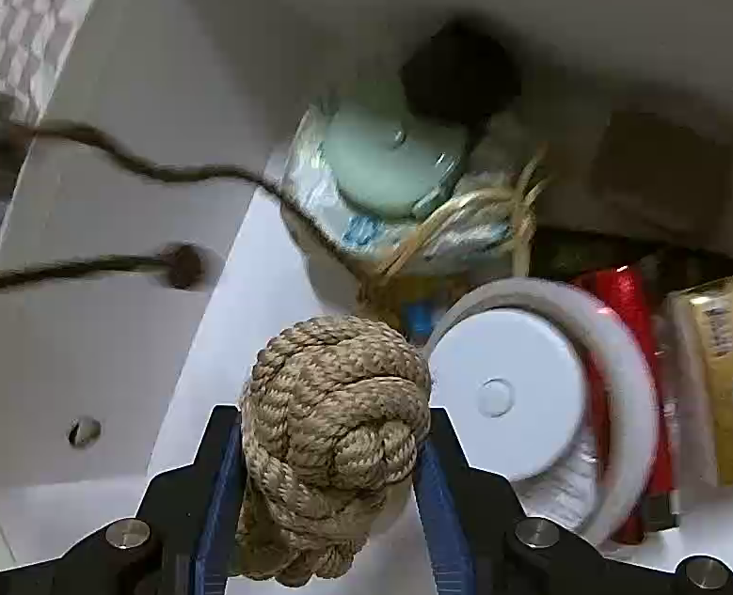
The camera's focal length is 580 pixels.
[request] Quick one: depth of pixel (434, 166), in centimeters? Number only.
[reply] 18
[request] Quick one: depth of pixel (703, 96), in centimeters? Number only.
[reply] 12
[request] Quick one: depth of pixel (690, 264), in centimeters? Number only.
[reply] 15
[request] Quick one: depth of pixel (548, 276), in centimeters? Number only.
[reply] 18
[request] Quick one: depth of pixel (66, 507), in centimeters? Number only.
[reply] 24
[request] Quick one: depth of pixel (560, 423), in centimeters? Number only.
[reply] 15
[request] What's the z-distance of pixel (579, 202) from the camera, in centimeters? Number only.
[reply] 17
